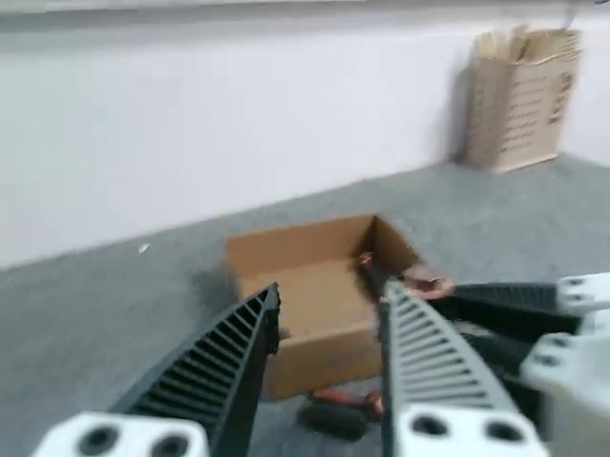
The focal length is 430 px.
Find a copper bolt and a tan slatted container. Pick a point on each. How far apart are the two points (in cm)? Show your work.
Copper bolt: pixel (335, 395), depth: about 29.9 cm
Tan slatted container: pixel (518, 96), depth: about 57.0 cm
Gap in the image plane: about 39.1 cm
Depth gap = 57.0 - 29.9 = 27.1 cm
Distance = sqrt(gap in the image plane^2 + depth gap^2) = sqrt(39.1^2 + 27.1^2) = 47.6 cm
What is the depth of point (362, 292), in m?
0.40
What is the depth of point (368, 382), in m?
0.32
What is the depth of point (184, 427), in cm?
7.4
